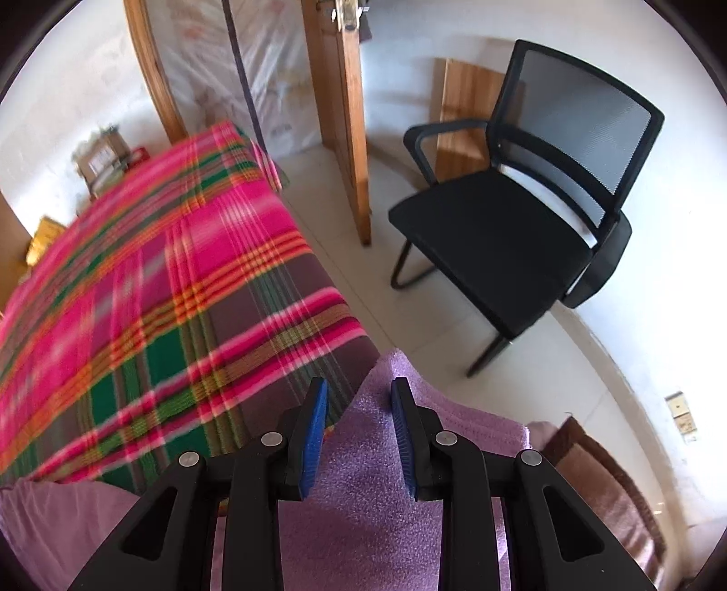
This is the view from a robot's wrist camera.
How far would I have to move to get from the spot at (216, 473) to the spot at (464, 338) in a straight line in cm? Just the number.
92.1
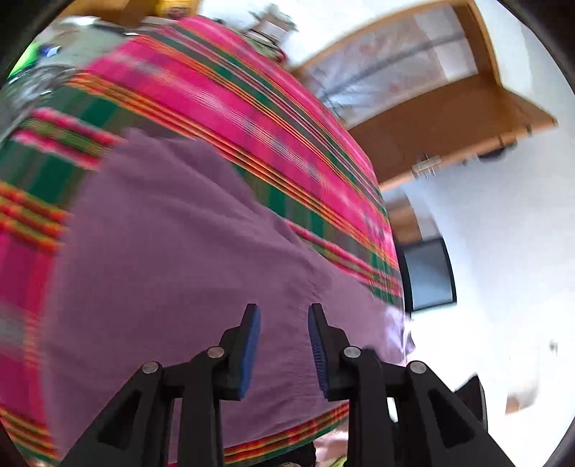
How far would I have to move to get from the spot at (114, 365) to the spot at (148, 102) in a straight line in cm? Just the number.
22.1
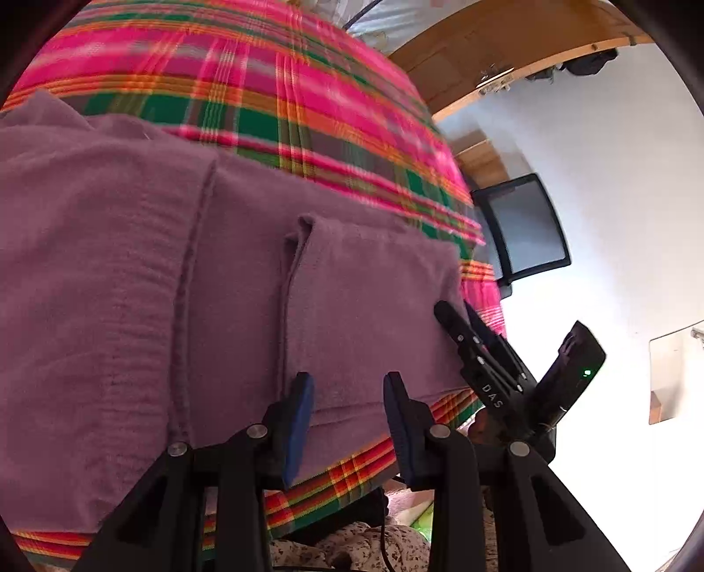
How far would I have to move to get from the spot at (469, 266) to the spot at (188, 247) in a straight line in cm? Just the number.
34.7
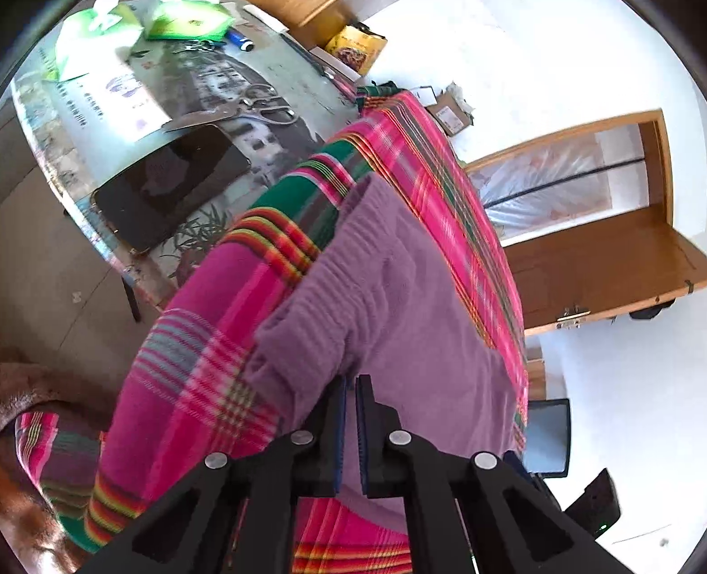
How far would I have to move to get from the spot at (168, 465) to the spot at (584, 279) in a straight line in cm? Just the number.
167.0
